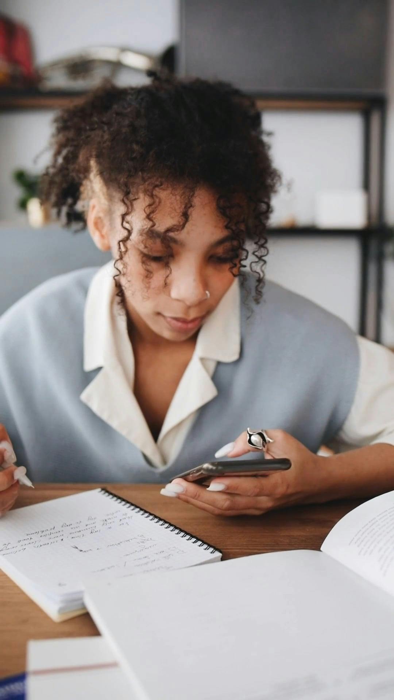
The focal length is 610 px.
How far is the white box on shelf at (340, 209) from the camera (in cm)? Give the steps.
Endpoints: (314, 209), (367, 209)
Physical size ≈ 22.5 cm
Size in pixels = 367 - 314 = 53 px
Distance = focal length · physical size / size in pixels = 610 · 22.5 / 53 = 259.0 cm
